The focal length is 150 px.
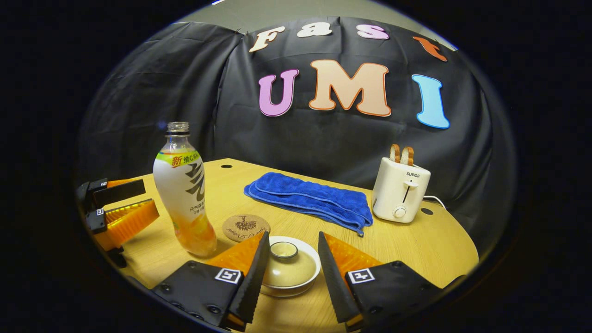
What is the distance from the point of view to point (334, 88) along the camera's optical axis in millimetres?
601

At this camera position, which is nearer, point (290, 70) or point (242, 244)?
point (242, 244)

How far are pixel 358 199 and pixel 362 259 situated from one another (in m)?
0.348

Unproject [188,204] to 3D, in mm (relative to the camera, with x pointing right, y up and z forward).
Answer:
(-115, -41, 123)

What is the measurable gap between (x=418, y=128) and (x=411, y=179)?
388 millimetres

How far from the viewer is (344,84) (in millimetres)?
573

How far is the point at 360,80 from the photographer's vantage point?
0.531 metres

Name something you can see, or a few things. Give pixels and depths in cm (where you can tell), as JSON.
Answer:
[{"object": "bottle", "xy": [184, 194], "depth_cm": 11.6}, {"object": "folded blue towel", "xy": [312, 198], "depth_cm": 37.5}, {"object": "table", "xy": [430, 245]}, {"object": "round cork coaster", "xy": [245, 227], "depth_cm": 26.2}, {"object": "cream lidded teacup", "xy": [289, 265], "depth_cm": 11.9}, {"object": "white toaster", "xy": [400, 189], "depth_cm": 29.7}]

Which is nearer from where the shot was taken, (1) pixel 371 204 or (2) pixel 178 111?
(1) pixel 371 204

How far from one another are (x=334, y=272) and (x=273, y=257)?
0.075m

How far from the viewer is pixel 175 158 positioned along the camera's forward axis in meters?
0.104

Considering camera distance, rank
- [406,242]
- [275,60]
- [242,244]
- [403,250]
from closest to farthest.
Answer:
1. [242,244]
2. [403,250]
3. [406,242]
4. [275,60]

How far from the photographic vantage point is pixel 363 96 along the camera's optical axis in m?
0.551

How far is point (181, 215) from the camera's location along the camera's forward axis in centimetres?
12.1

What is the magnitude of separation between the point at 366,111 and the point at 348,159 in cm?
27.1

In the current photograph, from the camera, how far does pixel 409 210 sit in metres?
0.284

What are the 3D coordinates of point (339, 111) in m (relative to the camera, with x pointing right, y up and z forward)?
(0.200, 0.317, 0.625)

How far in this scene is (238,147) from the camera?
978 mm
